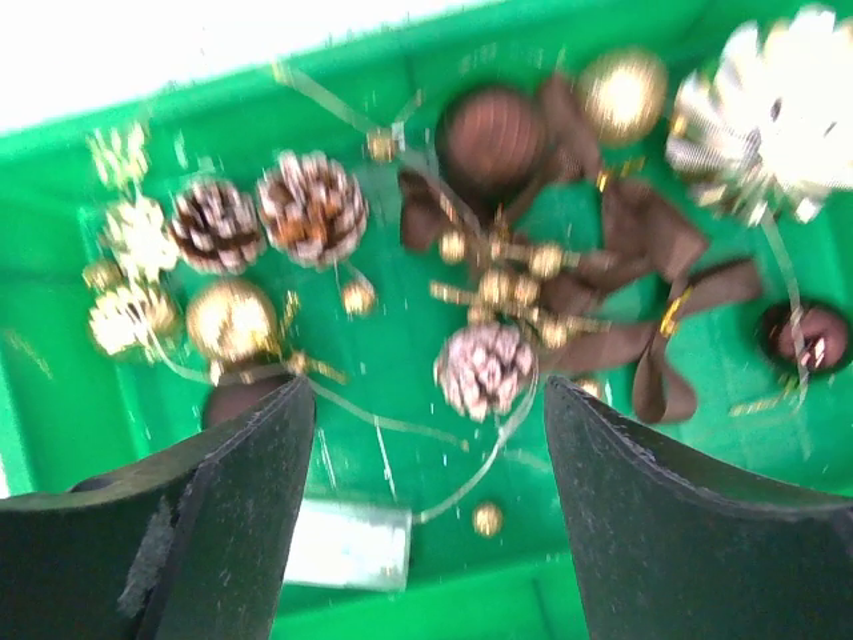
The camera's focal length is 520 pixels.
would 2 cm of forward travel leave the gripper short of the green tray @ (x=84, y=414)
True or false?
true

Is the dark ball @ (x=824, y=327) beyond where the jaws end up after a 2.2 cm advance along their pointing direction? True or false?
true

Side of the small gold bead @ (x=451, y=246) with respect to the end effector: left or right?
right

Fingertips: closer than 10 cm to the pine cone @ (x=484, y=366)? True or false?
true

